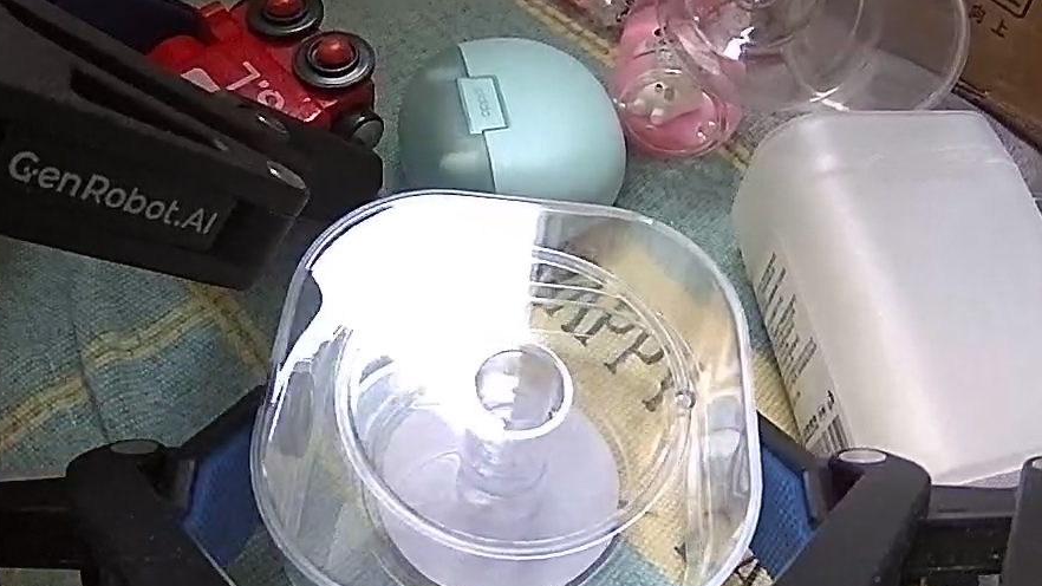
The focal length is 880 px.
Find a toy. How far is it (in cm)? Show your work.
Location: (495, 116)
Edge pixels: (402, 107), (618, 126)
Size in pixels = √((618 − 402)² + (126 − 107)²) = 217 px
Physical size ≈ 4.9 cm
Depth = focal length × physical size / size in pixels = 880 × 4.9 / 217 = 19.9 cm
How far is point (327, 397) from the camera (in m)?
0.120
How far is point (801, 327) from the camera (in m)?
0.159
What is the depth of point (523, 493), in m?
0.119
